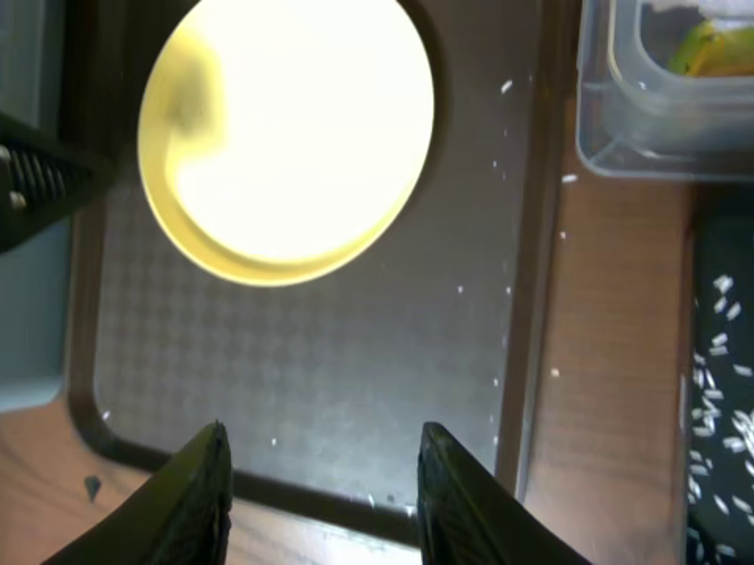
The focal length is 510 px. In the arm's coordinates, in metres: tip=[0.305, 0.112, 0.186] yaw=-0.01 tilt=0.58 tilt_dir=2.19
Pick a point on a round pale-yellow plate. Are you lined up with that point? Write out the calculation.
Round pale-yellow plate: at (285, 132)
Where the gripper would land: (447, 356)
Error right in the image ≈ -0.095 m
Error up in the image ≈ 0.132 m
Image right, in the arm's axes = (cos(yaw), sin(yaw)) = (cos(-0.01), sin(-0.01)) = (1.000, -0.010)
Image up, in the arm's axes = (-sin(yaw), cos(yaw)) = (0.010, 1.000)
Move = error right × image right + error up × image up = -0.095 × (1.000, -0.010) + 0.132 × (0.010, 1.000) = (-0.094, 0.133) m
Goal = tip + move = (0.305, 0.112) + (-0.094, 0.133) = (0.211, 0.245) m
Distance to move = √((-0.094)² + 0.133²) = 0.163 m
Lined up (within 0.02 m)? 0.163 ≥ 0.02, so no
